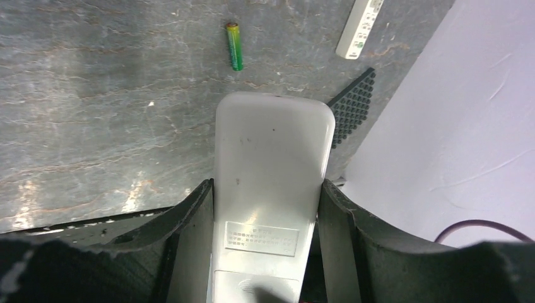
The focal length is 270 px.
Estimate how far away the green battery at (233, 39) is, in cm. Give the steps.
Physical size ~ 4.2 cm
Edge pixels: (231, 23), (237, 70)
Size in pixels = sqrt((237 - 231)**2 + (70 - 23)**2) = 47 px
Depth = focal length * physical size / size in pixels = 270 * 4.2 / 47 = 24.1 cm
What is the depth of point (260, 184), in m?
0.130
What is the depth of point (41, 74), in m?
0.166
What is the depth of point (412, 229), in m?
0.668
